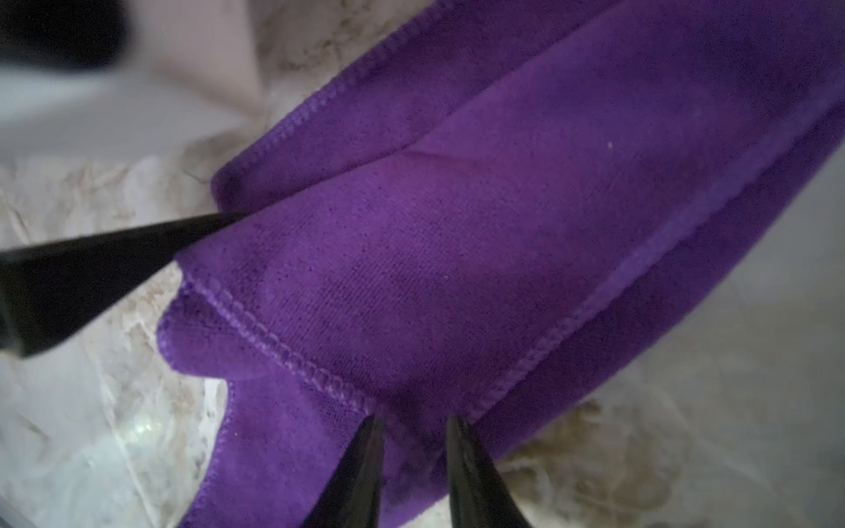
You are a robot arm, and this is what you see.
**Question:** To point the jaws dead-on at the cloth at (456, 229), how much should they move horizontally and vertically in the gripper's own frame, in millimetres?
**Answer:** It's 12 millimetres to the right and 54 millimetres up.

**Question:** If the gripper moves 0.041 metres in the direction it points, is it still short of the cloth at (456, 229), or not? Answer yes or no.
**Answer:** No

